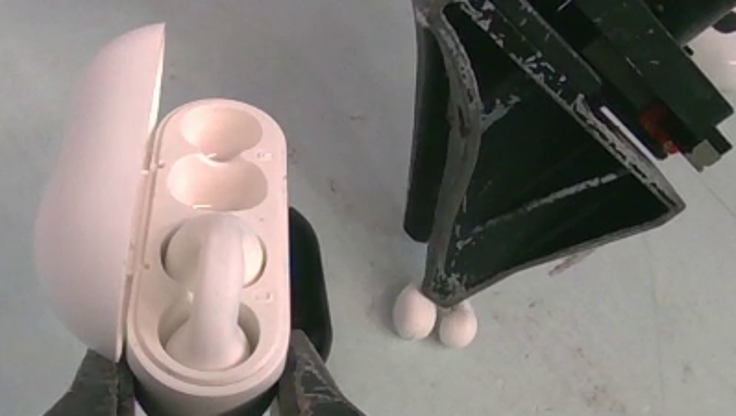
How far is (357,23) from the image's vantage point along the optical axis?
1.174ft

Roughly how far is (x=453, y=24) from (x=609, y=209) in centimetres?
7.6

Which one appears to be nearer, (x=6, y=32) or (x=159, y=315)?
(x=159, y=315)

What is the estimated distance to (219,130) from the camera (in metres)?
0.139

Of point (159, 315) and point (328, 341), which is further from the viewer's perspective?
point (328, 341)

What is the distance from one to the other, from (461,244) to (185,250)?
13.8 centimetres

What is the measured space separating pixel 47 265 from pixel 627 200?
0.171 m

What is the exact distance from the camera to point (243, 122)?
14.0cm

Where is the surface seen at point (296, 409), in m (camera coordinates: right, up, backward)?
(-0.009, -0.025, -0.099)

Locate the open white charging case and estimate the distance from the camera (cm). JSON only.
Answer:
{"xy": [91, 202], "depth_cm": 10.8}

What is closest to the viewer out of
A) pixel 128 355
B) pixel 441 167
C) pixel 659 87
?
pixel 128 355

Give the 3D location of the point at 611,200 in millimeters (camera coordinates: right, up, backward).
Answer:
(65, 2, -234)

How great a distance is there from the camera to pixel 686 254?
1.104 feet

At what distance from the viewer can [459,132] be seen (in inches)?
8.79

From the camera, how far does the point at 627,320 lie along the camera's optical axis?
0.308 metres

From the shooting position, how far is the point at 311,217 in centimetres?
29.0

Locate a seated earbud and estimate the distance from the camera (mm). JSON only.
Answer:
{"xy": [208, 294], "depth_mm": 112}

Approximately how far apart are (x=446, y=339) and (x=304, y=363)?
0.162m

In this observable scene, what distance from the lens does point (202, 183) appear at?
0.433ft
